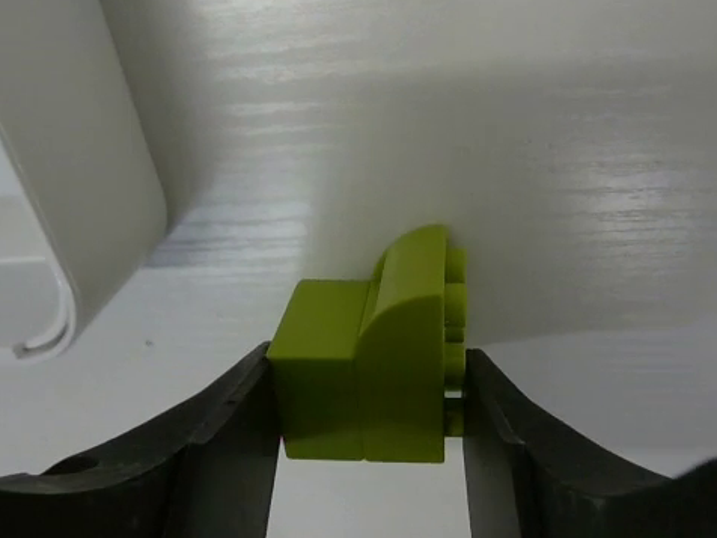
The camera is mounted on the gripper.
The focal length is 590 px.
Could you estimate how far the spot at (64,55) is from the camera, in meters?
0.115 meters

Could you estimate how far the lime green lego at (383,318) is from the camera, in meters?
0.118 meters

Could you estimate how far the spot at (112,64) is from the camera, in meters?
0.128 meters

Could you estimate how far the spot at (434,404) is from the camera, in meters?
0.125 meters

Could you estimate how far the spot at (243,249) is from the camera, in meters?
0.150 meters

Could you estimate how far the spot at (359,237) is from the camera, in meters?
0.143 meters

